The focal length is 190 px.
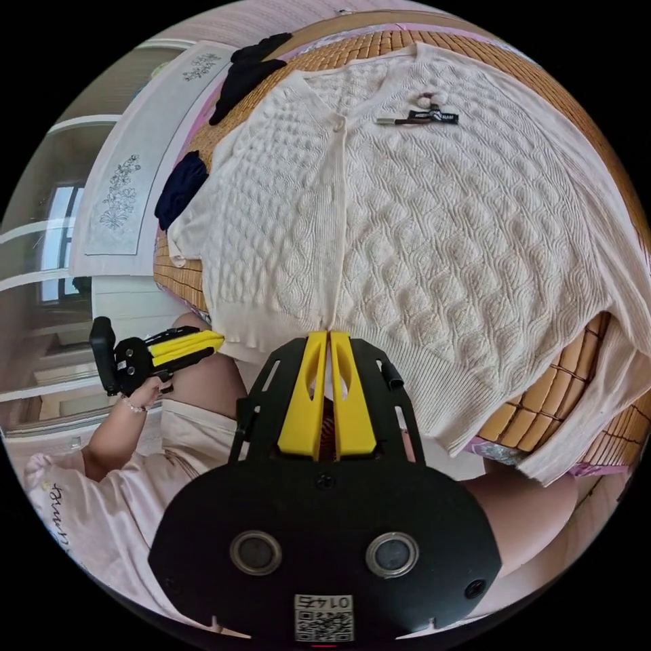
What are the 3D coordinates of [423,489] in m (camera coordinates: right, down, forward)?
(0.028, 0.045, 0.040)

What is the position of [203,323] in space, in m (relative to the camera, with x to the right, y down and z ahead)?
(-0.249, -0.018, 0.337)

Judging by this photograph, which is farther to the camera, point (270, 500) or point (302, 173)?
point (302, 173)

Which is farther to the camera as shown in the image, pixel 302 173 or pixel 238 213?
pixel 238 213

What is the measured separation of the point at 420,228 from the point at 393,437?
138 mm

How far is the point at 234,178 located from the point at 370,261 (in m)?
0.291

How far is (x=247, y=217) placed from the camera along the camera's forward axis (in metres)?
0.218

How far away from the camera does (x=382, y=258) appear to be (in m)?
0.138

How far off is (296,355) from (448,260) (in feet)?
0.400

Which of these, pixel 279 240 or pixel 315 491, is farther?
pixel 279 240

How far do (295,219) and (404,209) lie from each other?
107mm

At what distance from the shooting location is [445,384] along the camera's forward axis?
4.83 inches

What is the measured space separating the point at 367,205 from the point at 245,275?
167 mm

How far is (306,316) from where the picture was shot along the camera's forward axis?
0.589 ft

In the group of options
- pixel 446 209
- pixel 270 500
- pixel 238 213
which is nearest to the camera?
pixel 270 500

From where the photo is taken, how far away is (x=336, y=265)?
157 millimetres

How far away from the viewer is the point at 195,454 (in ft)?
0.748

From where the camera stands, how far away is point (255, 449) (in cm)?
5.6

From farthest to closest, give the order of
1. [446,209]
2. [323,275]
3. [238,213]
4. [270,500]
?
[238,213], [323,275], [446,209], [270,500]

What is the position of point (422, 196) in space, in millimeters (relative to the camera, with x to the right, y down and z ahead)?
(75, -106, 115)

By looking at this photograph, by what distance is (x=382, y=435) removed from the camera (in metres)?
0.061

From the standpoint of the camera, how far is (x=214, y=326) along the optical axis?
287mm

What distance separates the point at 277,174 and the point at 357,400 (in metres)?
0.264
